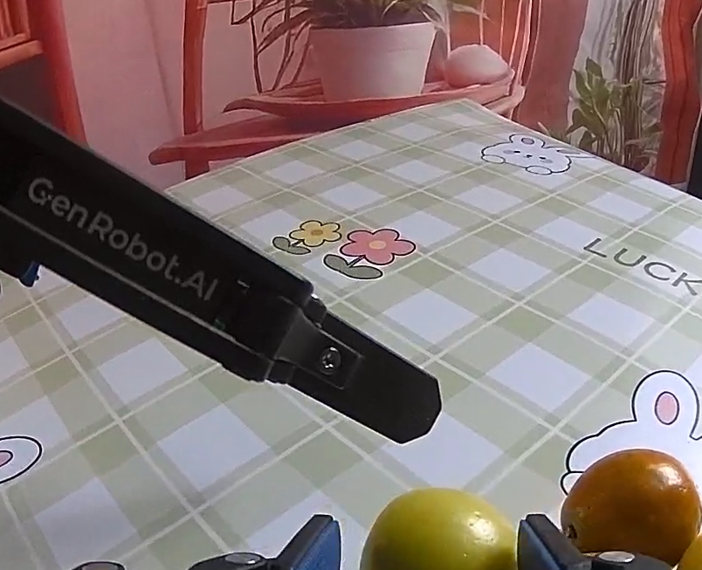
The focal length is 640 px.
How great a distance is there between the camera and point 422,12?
65.8 centimetres

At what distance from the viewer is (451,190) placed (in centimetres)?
42.5

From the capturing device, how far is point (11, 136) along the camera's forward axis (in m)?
0.081

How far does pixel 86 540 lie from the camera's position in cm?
20.4

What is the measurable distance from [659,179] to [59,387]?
42.48 inches

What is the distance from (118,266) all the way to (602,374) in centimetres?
22.4

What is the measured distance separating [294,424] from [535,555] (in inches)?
5.98

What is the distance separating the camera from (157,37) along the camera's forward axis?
22.98 inches

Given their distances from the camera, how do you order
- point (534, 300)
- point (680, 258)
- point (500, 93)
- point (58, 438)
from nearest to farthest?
point (58, 438), point (534, 300), point (680, 258), point (500, 93)

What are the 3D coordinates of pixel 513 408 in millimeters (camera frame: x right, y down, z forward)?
(64, 48, 247)

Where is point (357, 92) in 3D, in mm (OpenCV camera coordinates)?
(4, -205, 675)

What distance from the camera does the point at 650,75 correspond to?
95.1cm

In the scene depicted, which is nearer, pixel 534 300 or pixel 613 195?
pixel 534 300

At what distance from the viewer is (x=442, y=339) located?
0.947 ft

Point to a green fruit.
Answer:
(439,566)

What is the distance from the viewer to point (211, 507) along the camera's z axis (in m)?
0.216

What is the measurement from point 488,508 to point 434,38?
0.618 meters

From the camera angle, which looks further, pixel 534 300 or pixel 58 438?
pixel 534 300
